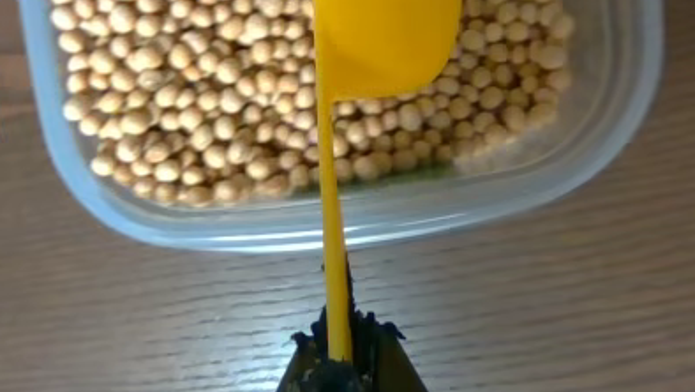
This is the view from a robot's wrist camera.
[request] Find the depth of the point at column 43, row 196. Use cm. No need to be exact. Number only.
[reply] 23
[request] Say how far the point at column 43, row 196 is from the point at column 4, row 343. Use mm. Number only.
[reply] 69
